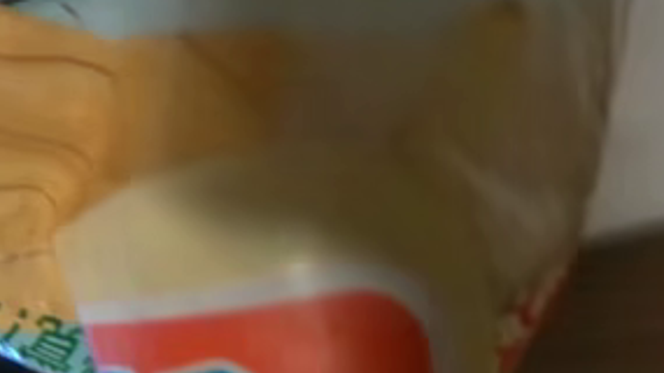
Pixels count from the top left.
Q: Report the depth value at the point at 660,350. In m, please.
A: Its depth is about 0.291 m.
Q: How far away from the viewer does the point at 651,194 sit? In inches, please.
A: Roughly 12.5 in.
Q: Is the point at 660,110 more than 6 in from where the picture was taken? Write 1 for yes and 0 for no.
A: 1
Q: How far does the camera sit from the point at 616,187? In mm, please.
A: The depth is 316 mm.
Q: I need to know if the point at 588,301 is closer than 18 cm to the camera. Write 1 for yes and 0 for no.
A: 0
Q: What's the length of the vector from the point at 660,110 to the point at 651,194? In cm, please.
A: 4.0 cm
